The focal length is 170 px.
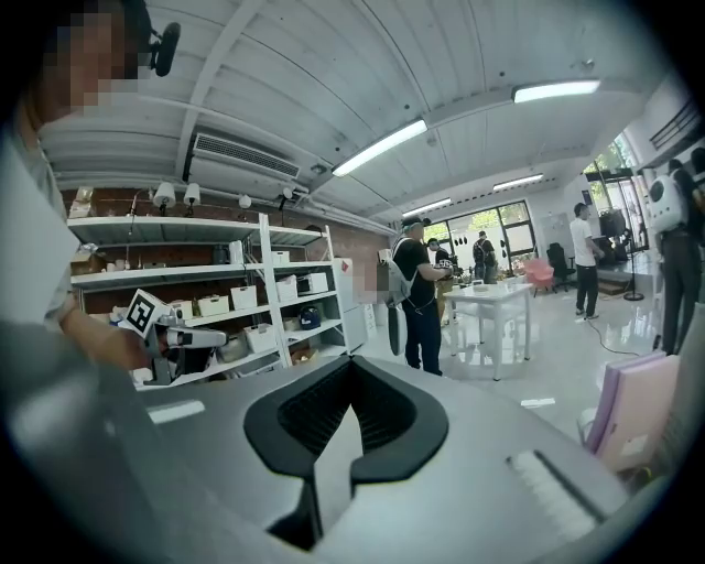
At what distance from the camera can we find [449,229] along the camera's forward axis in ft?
15.41

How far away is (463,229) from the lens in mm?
4462

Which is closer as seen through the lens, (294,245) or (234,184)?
(234,184)

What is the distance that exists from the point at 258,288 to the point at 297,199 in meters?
1.51

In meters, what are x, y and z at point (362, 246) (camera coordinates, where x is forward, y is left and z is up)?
(4.478, -0.285, 0.749)

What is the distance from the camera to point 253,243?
81.47 inches

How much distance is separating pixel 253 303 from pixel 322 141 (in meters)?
2.10

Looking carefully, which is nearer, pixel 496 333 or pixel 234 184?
pixel 496 333

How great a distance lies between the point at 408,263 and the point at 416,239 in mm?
300

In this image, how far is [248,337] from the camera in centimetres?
135.9

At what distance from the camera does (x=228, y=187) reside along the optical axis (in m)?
1.78

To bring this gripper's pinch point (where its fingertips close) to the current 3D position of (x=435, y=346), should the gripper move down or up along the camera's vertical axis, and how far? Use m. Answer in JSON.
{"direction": "down", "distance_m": 0.557}

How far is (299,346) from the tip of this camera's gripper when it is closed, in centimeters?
260.7

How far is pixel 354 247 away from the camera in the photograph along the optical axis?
414.1cm

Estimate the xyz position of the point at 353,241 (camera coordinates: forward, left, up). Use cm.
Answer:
(413.6, -1.5, 80.4)

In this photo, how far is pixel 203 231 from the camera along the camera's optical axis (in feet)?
4.25

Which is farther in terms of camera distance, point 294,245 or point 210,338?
point 294,245

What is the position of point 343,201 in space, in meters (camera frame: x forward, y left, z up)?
(3.584, 0.210, 1.641)

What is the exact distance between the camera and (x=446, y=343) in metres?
2.17

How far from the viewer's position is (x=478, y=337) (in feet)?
6.66

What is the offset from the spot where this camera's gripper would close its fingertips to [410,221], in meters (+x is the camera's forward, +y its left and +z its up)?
(1.380, -0.551, 0.541)

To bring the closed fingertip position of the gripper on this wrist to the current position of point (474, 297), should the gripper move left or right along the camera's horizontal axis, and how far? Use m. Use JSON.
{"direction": "right", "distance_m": 1.161}

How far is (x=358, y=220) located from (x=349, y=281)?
1.84 metres

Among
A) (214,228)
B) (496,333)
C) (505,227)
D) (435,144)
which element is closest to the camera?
(496,333)

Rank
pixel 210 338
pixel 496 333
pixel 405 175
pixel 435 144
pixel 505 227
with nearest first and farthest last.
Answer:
1. pixel 210 338
2. pixel 496 333
3. pixel 435 144
4. pixel 405 175
5. pixel 505 227

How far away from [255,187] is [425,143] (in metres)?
2.54

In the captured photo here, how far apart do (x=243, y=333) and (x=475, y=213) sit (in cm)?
597.8
